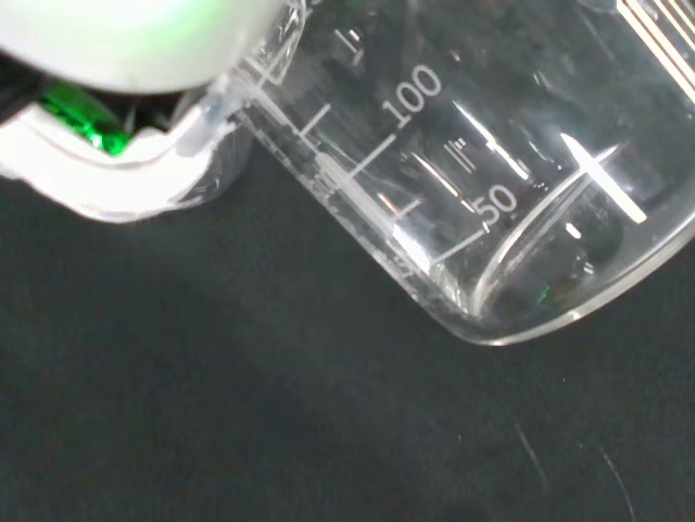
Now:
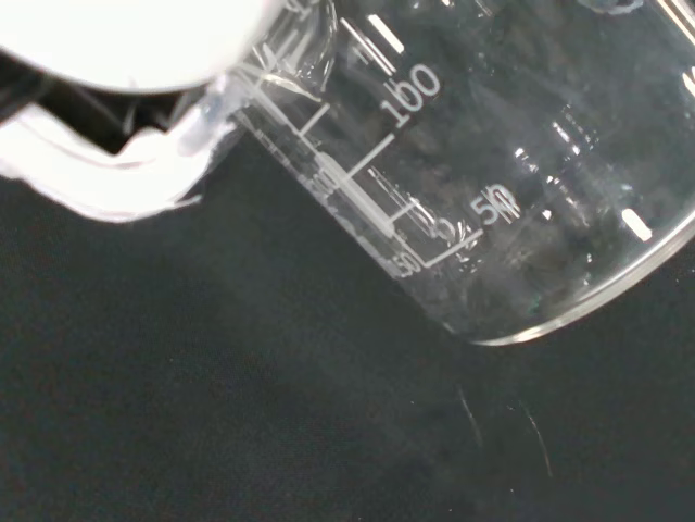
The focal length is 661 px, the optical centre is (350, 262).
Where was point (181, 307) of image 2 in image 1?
[194, 327]
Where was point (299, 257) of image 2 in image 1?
[323, 272]
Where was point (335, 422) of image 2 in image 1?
[370, 456]
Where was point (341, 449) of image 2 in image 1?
[380, 488]
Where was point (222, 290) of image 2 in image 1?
[238, 309]
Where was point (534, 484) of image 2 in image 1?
out of view
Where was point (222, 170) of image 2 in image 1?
[238, 184]
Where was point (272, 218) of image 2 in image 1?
[291, 232]
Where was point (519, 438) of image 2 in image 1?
[598, 478]
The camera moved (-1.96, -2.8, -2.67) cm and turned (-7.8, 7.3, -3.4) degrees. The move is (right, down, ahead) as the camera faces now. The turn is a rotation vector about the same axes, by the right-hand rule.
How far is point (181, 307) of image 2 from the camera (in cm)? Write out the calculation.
Match in image 1: (194, 327)
Lens distortion: small
Corrected for the turn = (194, 327) rotated by (7.8, -7.3, 3.4) degrees = (101, 225)
Parallax in y = 225 - 307 = -82 px
Pixels from centre = 225 - 262 = -37 px
Depth = (focal length * move down - pixels from centre * move ahead) / parallax = (661 * (-2.8) - (-37) * (-2.67)) / (-82) = (-1850.8 - 98.79) / (-82) = -1949.59 / (-82) = 23.8 cm
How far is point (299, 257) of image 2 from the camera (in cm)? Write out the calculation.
Match in image 1: (323, 272)
Lens distortion: small
Corrected for the turn = (323, 272) rotated by (7.8, -7.3, 3.4) degrees = (239, 177)
Parallax in y = 177 - 257 = -80 px
Pixels from centre = 177 - 262 = -85 px
Depth = (focal length * move down - pixels from centre * move ahead) / parallax = (661 * (-2.8) - (-85) * (-2.67)) / (-80) = (-1850.8 - 226.95) / (-80) = -2077.75 / (-80) = 26.0 cm
